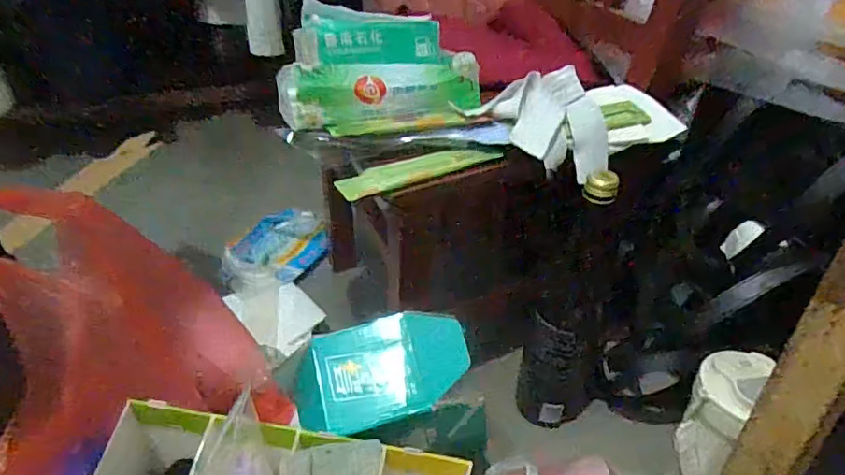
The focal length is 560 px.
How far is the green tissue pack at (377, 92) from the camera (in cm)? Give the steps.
Edges: (277, 99), (479, 87)
Actual size ≈ 18.0 cm
Size in pixels = √((479 − 277)² + (99 − 87)²) = 202 px
Distance = focal length × actual size / size in pixels = 560 × 18.0 / 202 = 49.9 cm
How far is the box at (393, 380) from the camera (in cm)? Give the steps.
Edges: (294, 396), (467, 345)
Actual size ≈ 15.9 cm
Size in pixels = √((467 − 294)² + (396 − 345)²) = 180 px
Distance = focal length × actual size / size in pixels = 560 × 15.9 / 180 = 49.5 cm
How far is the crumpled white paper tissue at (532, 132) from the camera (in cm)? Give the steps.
Edges: (520, 79), (582, 184)
Actual size ≈ 11.3 cm
Size in pixels = √((582 − 520)² + (184 − 79)²) = 122 px
Distance = focal length × actual size / size in pixels = 560 × 11.3 / 122 = 51.9 cm
